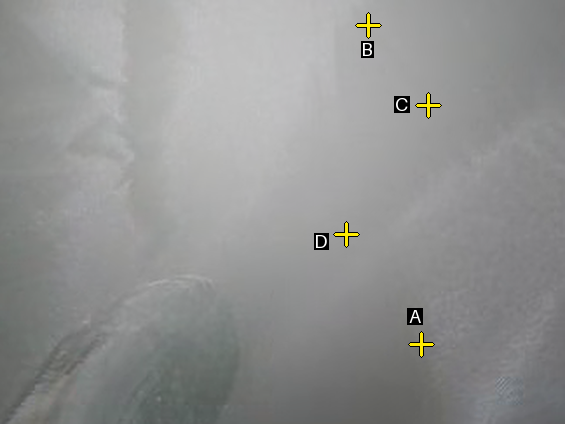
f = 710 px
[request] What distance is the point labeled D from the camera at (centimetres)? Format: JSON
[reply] {"value_cm": 13.9}
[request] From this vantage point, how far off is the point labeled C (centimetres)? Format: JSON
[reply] {"value_cm": 15.3}
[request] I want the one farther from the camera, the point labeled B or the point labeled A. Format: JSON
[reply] {"value": "point labeled B"}
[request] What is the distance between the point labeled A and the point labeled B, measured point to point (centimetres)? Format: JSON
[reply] {"value_cm": 7.5}
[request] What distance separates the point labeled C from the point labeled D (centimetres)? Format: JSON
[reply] {"value_cm": 3.6}
